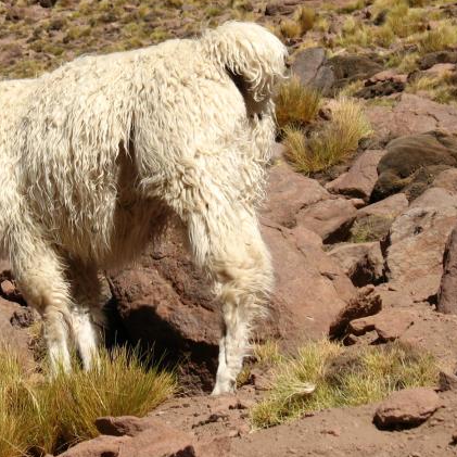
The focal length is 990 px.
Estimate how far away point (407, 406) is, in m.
4.562
